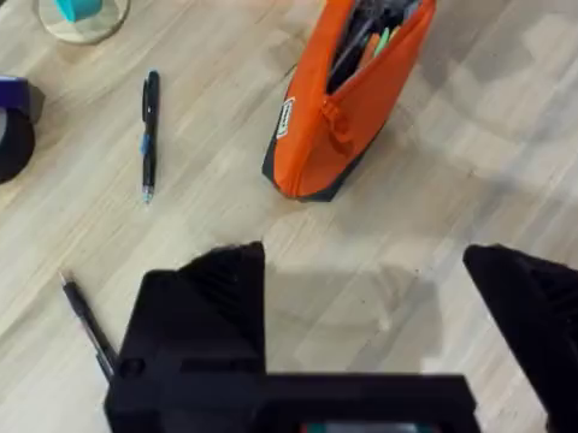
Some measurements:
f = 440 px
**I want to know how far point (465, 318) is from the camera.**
41.3 centimeters

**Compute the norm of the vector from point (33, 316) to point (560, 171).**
53.2 centimeters

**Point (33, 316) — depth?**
41.2 centimeters

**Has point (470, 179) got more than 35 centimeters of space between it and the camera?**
Yes

